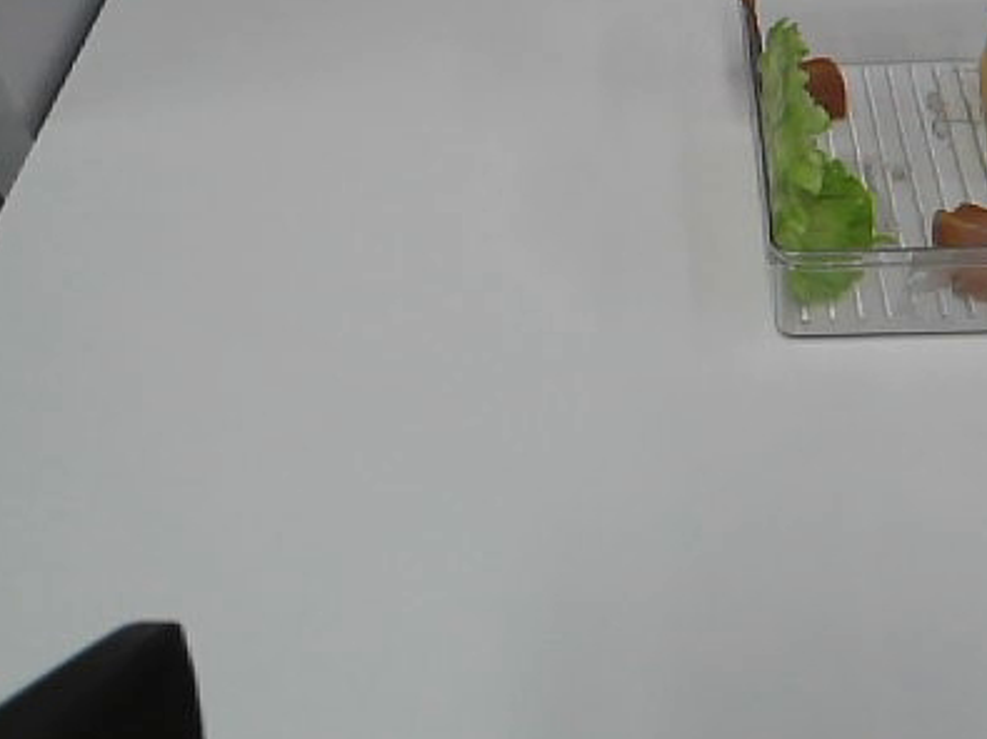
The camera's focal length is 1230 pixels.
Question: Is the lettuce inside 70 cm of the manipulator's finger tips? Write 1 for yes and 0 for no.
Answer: 1

